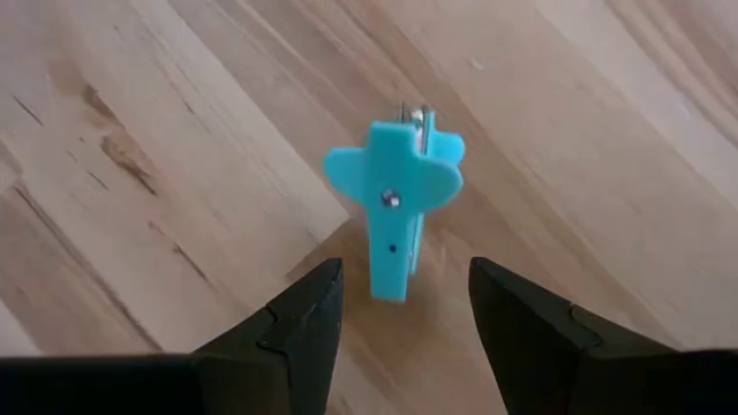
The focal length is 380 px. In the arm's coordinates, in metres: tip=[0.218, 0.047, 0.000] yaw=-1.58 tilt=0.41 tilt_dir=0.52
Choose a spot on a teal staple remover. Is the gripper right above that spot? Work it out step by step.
Teal staple remover: at (392, 195)
Going straight down, the gripper lands at: (414, 272)
Error right in the image ~ -0.003 m
Error up in the image ~ 0.022 m
Image right, in the arm's axes = (cos(yaw), sin(yaw)) = (cos(-1.58), sin(-1.58)) = (-0.009, -1.000)
Image up, in the arm's axes = (-sin(yaw), cos(yaw)) = (1.000, -0.009)
Move = error right * image right + error up * image up = -0.003 * (-0.009, -1.000) + 0.022 * (1.000, -0.009) = (0.022, 0.003) m
Target = tip + move = (0.218, 0.047) + (0.022, 0.003) = (0.240, 0.050) m
Distance to move = sqrt(0.022**2 + 0.003**2) = 0.022 m
Lined up (within 0.02 m)? 0.022 >= 0.02, so no
